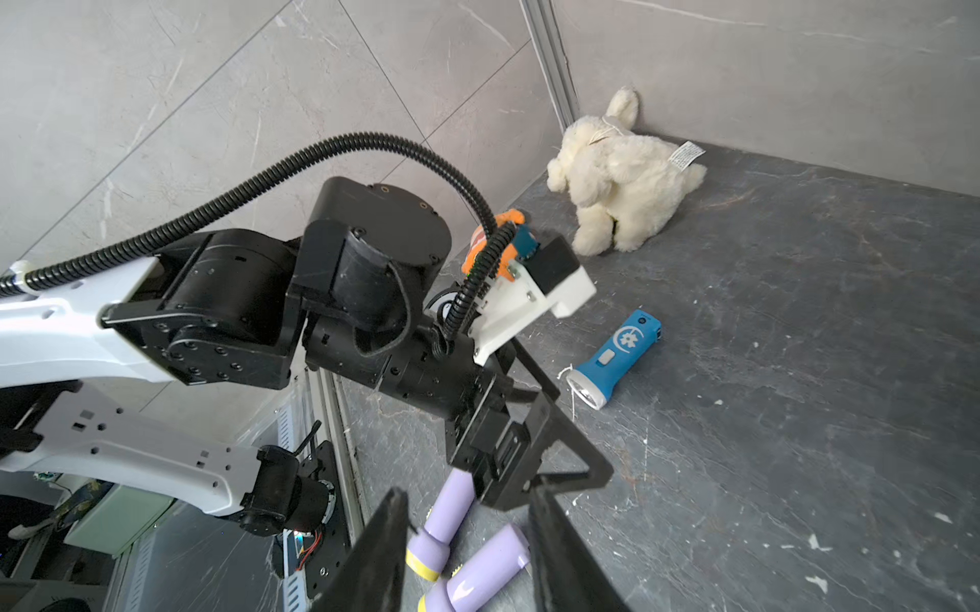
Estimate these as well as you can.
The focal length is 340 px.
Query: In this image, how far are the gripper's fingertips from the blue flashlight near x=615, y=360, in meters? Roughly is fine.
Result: 0.32
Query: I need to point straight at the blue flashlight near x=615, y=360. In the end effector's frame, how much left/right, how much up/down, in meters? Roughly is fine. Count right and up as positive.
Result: 0.15, -0.13
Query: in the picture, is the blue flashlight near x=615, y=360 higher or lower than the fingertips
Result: higher
